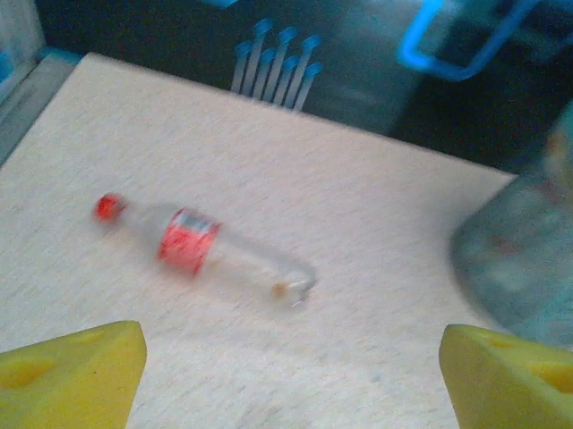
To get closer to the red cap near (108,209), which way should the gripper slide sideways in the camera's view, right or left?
left
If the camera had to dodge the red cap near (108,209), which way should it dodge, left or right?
right
